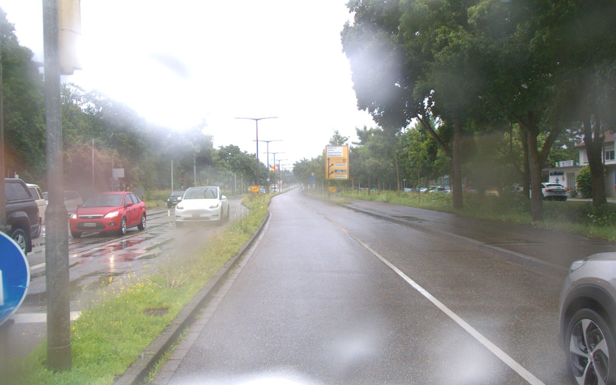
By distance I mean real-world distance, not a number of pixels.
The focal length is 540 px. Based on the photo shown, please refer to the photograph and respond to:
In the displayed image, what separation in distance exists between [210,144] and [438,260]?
57789mm

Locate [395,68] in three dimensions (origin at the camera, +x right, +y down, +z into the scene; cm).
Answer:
(418, -565, 2567)

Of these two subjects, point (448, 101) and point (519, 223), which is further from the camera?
point (448, 101)

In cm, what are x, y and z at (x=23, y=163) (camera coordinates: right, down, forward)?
(-2833, -272, 5353)

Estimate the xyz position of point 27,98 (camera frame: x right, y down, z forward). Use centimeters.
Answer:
(-2650, -849, 5080)

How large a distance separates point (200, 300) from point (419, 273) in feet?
15.0

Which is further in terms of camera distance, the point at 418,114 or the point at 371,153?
the point at 371,153

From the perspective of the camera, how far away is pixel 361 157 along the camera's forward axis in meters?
60.1

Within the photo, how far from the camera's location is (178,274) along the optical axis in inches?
330

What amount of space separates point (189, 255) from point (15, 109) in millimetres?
50326

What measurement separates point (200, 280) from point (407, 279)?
3.59 metres

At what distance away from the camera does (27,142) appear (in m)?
51.1

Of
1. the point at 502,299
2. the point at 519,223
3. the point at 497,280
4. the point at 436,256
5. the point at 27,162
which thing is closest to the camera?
the point at 502,299

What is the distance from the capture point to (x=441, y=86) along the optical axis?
864 inches

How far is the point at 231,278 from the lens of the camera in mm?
9024

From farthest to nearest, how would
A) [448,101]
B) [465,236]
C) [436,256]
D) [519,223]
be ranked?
1. [448,101]
2. [519,223]
3. [465,236]
4. [436,256]

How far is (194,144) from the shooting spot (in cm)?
6686

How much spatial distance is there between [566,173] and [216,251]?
56.5 meters

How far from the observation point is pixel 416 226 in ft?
70.9

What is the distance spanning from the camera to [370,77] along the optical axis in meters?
26.7

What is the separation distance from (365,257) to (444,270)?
7.22 ft

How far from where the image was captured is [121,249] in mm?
3280
